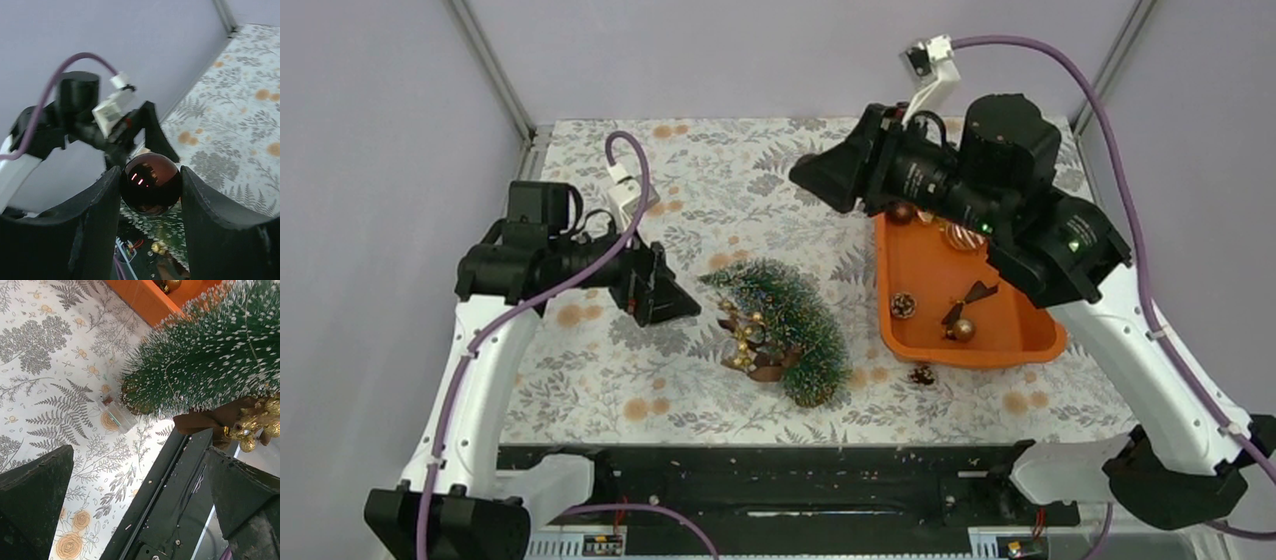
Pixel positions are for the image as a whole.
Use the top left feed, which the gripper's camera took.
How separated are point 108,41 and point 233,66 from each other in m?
0.42

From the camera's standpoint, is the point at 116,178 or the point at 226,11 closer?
the point at 116,178

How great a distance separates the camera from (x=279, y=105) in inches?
23.48

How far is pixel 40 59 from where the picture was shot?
638 millimetres

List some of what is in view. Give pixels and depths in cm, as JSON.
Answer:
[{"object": "dark red shiny ball", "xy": [150, 181], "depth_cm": 12.2}]

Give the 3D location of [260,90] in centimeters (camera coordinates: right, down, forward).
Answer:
(35.6, -14.6, 65.5)

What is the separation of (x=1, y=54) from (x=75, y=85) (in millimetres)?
366

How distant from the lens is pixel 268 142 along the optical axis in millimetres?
570

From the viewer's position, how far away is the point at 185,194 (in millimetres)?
92

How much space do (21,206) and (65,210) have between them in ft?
2.85

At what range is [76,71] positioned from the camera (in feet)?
1.27

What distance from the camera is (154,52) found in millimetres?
787

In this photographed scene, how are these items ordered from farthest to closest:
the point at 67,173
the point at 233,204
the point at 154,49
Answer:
the point at 67,173, the point at 154,49, the point at 233,204

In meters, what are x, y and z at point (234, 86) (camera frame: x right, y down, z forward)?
(0.304, -0.172, 0.722)

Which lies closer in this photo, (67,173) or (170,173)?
(170,173)

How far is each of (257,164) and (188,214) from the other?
56.9 cm

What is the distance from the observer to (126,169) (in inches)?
5.14

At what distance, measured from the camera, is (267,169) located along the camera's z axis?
21.38 inches
